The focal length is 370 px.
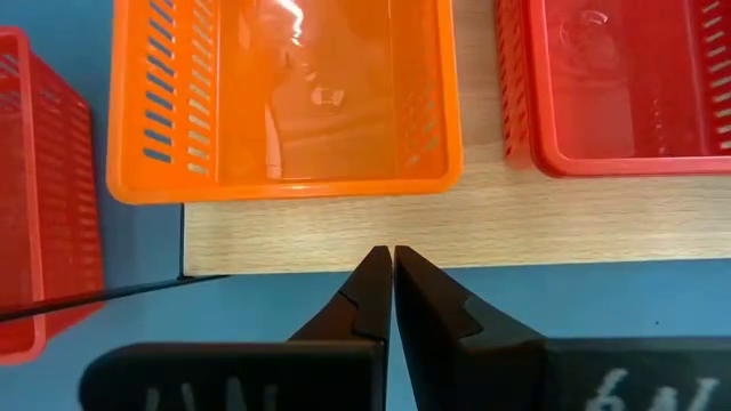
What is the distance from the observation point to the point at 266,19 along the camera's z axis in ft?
0.632

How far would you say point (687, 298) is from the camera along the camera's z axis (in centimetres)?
20.6

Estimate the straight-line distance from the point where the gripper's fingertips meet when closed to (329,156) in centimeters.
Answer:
9.1

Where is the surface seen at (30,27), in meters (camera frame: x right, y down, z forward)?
(-0.215, -0.113, 0.237)

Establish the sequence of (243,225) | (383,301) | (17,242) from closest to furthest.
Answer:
(383,301) → (243,225) → (17,242)

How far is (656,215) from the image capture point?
0.179 metres

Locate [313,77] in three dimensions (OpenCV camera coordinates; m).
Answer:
(-0.026, -0.065, 0.188)

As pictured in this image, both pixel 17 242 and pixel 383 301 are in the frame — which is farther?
pixel 17 242

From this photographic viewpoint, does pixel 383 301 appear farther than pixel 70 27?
No

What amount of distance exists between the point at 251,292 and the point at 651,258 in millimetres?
207

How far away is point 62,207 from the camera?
0.610 feet

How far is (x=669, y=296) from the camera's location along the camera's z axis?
20.7cm

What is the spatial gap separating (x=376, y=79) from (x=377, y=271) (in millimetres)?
128

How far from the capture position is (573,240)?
0.585 feet

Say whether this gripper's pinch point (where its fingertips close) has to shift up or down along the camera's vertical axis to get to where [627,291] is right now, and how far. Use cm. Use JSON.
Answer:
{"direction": "down", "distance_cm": 3.1}

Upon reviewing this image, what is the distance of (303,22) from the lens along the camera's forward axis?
0.192m

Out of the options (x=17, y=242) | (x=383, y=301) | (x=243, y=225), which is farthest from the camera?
(x=17, y=242)

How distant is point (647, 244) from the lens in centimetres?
17.8

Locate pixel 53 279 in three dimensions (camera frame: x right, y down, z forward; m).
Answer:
(-0.147, 0.035, 0.173)

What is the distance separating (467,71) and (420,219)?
3.12 inches

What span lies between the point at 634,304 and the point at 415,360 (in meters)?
0.190

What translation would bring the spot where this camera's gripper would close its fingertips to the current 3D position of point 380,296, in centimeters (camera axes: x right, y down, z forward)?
(-0.7, 0.0, -3.6)

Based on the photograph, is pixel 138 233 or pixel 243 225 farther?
pixel 138 233

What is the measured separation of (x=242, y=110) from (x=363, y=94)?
64 mm

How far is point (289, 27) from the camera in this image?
192mm

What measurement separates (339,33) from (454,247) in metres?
0.122

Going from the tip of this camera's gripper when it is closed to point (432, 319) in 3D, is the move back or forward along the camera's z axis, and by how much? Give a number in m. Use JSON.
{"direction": "back", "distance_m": 0.039}
